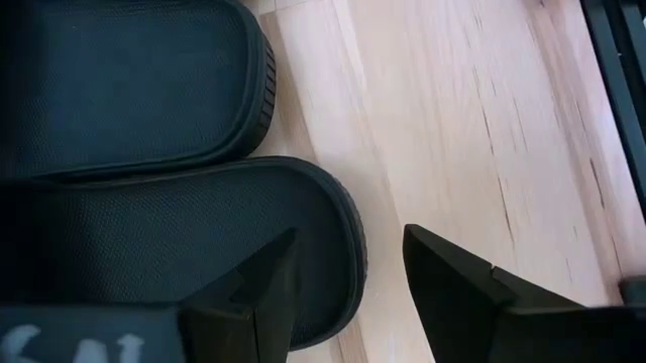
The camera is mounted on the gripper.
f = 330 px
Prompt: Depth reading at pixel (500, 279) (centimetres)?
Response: 6.7 centimeters

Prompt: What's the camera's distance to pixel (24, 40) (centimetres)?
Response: 14.8 centimeters

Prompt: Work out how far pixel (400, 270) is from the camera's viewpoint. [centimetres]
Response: 15.3 centimeters

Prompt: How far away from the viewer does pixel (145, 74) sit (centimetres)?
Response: 14.6 centimeters

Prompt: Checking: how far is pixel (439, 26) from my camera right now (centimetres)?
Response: 15.8 centimeters

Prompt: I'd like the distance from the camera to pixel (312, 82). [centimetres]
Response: 16.5 centimeters

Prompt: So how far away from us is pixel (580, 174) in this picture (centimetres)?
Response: 14.7 centimeters

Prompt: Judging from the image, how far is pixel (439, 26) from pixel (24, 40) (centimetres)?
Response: 19.4 centimeters

